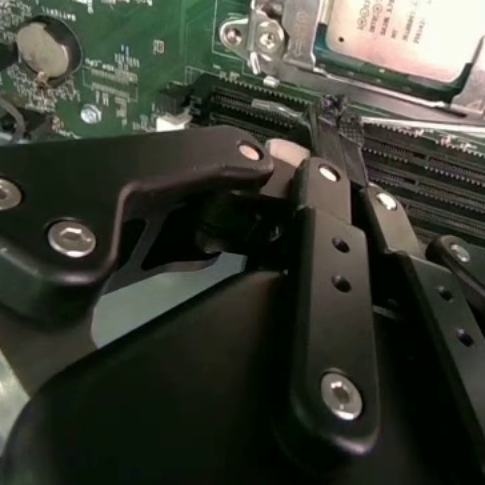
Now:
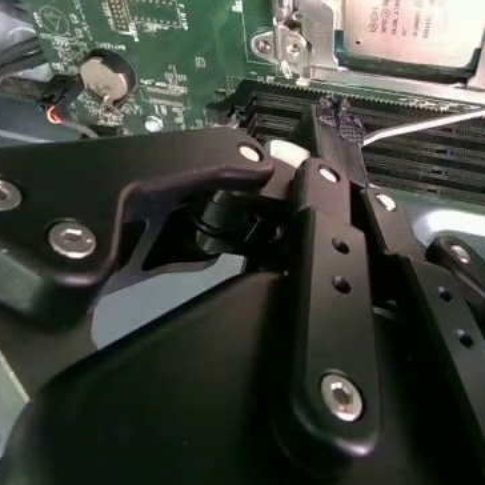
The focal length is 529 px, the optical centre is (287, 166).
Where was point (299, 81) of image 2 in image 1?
[267, 80]
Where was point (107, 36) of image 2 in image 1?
[56, 1]
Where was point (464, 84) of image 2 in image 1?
[447, 104]
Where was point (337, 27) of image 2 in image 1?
[321, 20]
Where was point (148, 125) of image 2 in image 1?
[84, 115]
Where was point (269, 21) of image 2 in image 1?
[246, 6]
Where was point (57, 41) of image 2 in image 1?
out of view
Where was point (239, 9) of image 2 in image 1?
out of view
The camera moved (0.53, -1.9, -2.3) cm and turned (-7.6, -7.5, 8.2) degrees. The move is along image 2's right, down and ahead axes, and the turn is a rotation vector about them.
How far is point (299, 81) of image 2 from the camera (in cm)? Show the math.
In image 1: (267, 80)
Lens distortion: small
Without the rotation = (267, 80) rotated by (7.6, 7.5, -8.2) degrees = (319, 5)
Shift in y = 5 - 81 = -76 px
Pixels from centre = 5 - 166 = -161 px
Depth = (focal length * move down - pixels from centre * move ahead) / shift = (529 * (-1.9) - (-161) * (-2.3)) / (-76) = (-1005.1 - 370.3) / (-76) = -1375.4 / (-76) = 18.1 cm
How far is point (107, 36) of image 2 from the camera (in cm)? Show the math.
In image 1: (56, 1)
Lens distortion: small
Without the rotation = (56, 1) rotated by (7.6, 7.5, -8.2) degrees = (100, -38)
Shift in y = -38 - 36 = -74 px
Pixels from centre = -38 - 166 = -204 px
Depth = (focal length * move down - pixels from centre * move ahead) / shift = (529 * (-1.9) - (-204) * (-2.3)) / (-74) = (-1005.1 - 469.2) / (-74) = -1474.3 / (-74) = 19.9 cm
